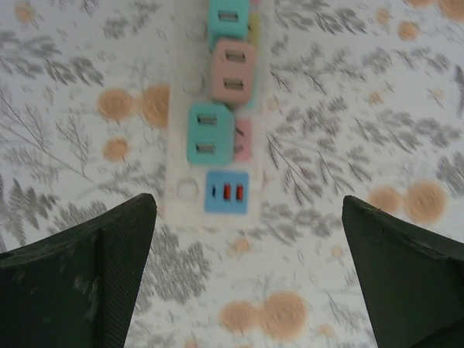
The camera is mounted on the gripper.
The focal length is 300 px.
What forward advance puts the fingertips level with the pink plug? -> Roughly 8.7 centimeters.
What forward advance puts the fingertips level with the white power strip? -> Roughly 7.3 centimeters.
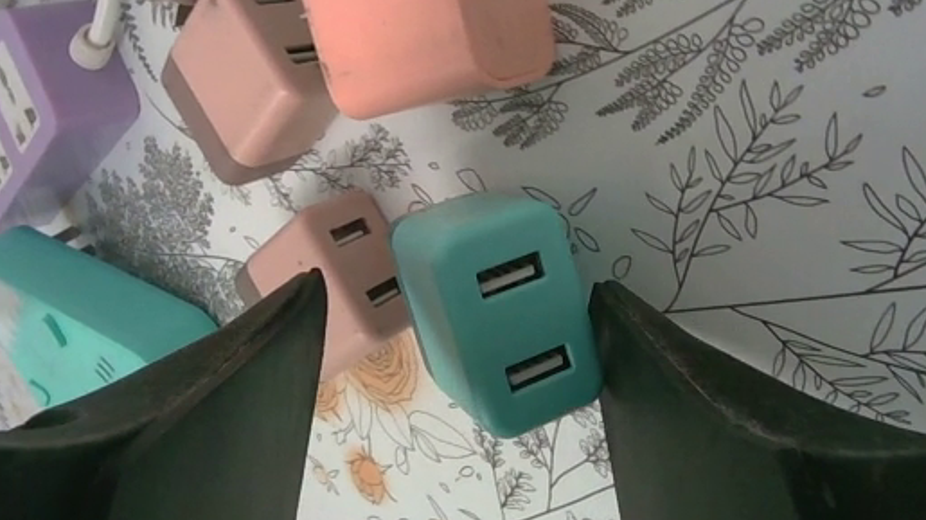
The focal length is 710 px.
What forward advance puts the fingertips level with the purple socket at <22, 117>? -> Roughly 11.2 centimeters.
